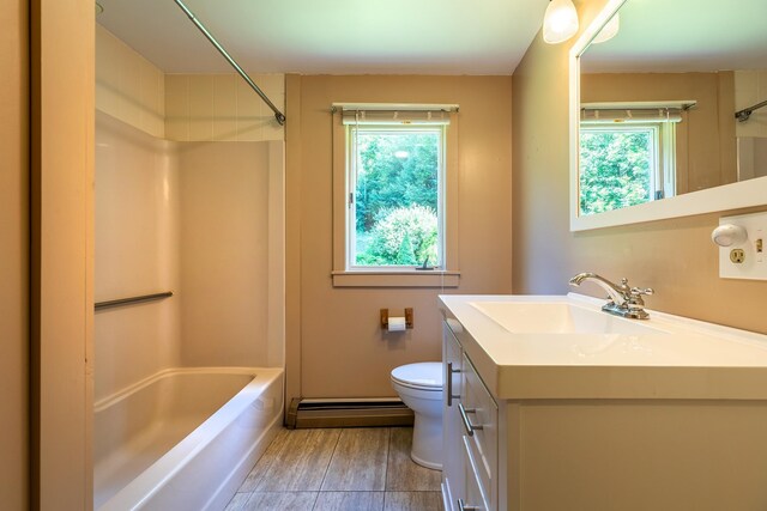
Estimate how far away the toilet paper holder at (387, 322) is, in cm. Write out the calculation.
Opposite edges: (379, 319), (413, 319)
True size ≈ 20.4 cm
Size in pixels = 413 - 379 = 34 px
Focal length ≈ 340 px
Depth = focal length * true size / size in pixels = 340 * 20.4 / 34 = 204.0 cm
